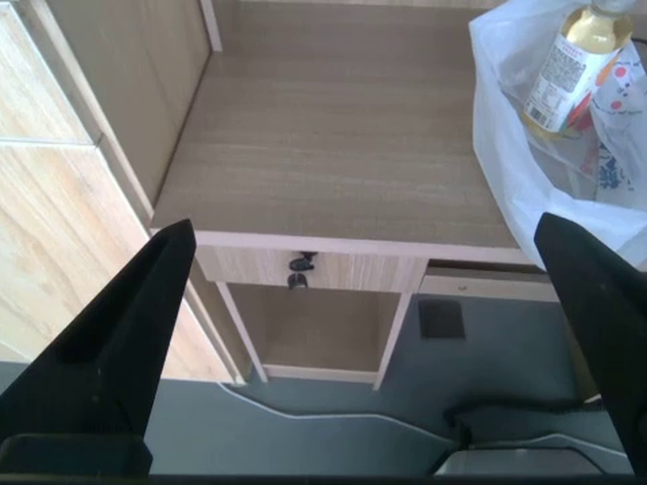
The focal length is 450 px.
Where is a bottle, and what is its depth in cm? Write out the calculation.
Position in the image: (596, 33)
Endpoints: (551, 47), (605, 78)
Size in the image = sqrt((605 - 551)^2 + (78 - 47)^2) = 62 px
Real size: about 6.8 cm
Depth = focal length * real size / size in the image = 450 * 6.8 / 62 = 49.4 cm
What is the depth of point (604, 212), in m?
0.379
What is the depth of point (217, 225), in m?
0.489
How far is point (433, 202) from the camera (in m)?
0.508
